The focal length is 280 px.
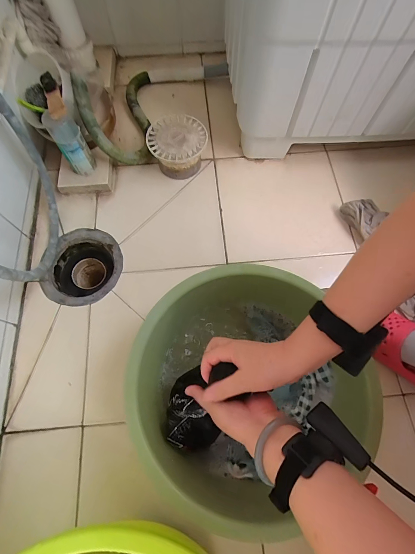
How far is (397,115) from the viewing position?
63.5cm

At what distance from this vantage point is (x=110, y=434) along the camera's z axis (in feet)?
1.669

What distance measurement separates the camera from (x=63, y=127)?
584 mm

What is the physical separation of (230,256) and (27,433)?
0.520m

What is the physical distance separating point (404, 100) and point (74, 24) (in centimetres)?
82.3

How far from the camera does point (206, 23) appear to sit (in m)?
0.824

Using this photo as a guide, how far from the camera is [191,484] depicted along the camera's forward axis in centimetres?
38.0

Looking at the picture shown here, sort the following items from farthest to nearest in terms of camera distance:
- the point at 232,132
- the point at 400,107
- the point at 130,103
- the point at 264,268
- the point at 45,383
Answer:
the point at 232,132, the point at 130,103, the point at 400,107, the point at 45,383, the point at 264,268

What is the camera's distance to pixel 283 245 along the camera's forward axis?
66.2 centimetres

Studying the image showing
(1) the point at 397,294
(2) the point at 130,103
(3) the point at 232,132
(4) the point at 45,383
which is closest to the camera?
(1) the point at 397,294

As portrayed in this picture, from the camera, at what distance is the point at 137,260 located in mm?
638

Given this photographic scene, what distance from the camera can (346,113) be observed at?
0.623 m

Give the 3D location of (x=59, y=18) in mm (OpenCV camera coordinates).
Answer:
(-372, -650, 707)

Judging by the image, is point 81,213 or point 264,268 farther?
point 81,213

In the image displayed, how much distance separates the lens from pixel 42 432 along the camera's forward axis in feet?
1.669

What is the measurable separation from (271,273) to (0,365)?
0.531 metres

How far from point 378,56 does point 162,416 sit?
0.740 metres

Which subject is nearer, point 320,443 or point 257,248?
point 320,443

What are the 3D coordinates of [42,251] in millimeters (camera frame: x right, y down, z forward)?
(-378, -59, 645)

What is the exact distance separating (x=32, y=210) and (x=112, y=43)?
0.646 m

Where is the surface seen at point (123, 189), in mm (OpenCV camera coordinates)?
(-213, -220, 710)

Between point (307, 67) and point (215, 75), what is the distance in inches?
17.24

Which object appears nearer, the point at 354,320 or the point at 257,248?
the point at 354,320
